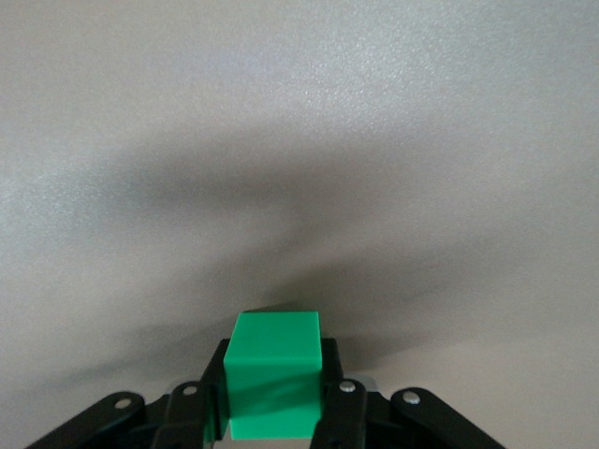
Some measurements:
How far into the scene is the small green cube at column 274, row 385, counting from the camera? approx. 12.5 centimetres
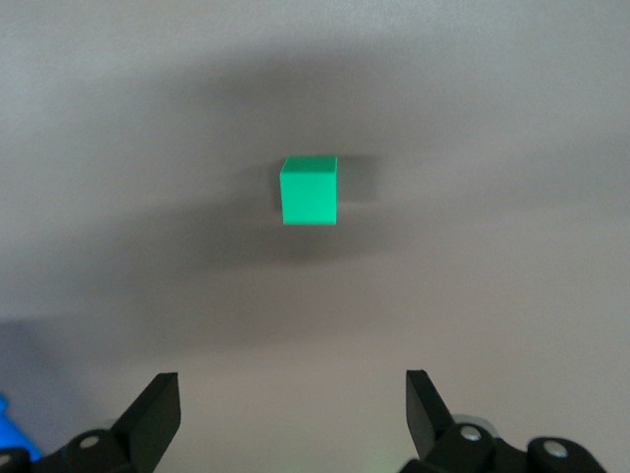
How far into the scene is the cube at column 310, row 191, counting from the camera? approx. 25.1 centimetres
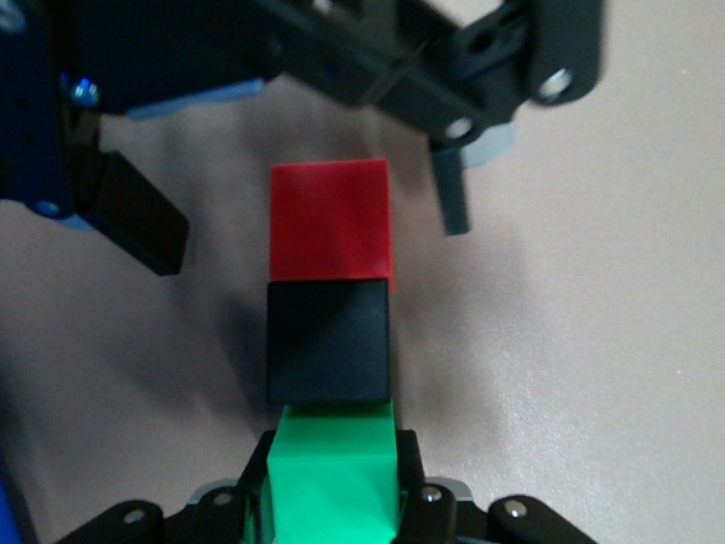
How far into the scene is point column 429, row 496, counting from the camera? approx. 11.4 centimetres
